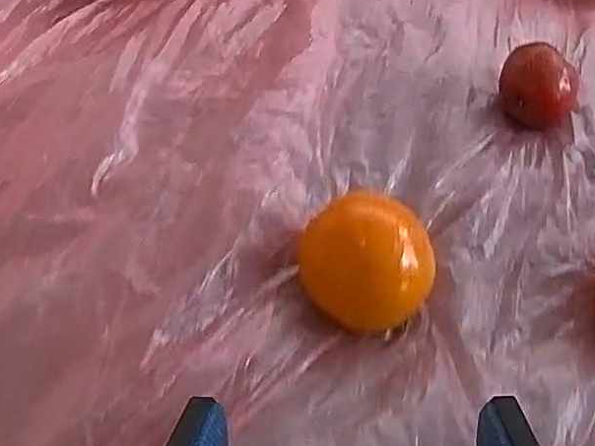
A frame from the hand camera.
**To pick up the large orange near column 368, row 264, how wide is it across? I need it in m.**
0.040 m.

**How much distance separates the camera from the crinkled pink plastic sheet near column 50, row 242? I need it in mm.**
182 mm.

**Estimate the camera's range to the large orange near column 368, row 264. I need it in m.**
0.168 m.

